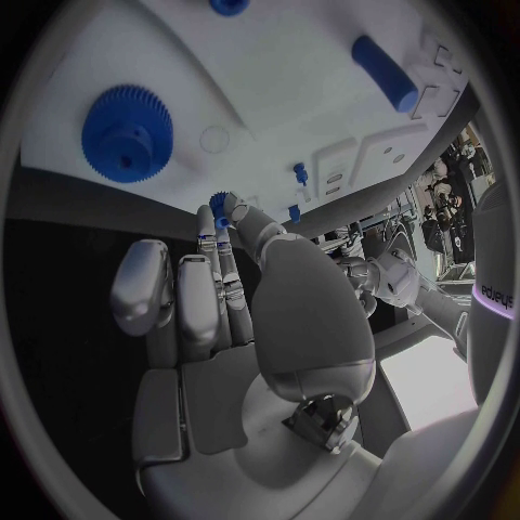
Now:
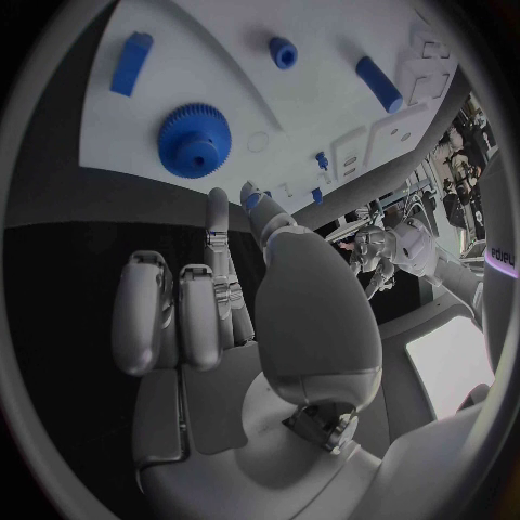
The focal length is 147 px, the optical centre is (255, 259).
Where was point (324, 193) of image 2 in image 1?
[302, 211]
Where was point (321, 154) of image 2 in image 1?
[300, 165]
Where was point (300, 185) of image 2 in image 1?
[275, 200]
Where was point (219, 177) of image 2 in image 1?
[169, 181]
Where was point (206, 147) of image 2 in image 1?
[132, 143]
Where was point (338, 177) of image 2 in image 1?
[319, 195]
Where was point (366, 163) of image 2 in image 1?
[352, 182]
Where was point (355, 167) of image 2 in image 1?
[340, 186]
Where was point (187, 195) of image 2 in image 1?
[136, 200]
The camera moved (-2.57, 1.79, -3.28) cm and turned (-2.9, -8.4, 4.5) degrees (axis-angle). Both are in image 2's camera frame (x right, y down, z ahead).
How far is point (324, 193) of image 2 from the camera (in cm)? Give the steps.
In image 1: (302, 211)
Lens distortion: too large to triangulate
Depth by eye ≈ 30.1 cm
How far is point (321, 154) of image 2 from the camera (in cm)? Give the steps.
In image 1: (300, 165)
Lens distortion: too large to triangulate
Depth by eye ≈ 16.8 cm
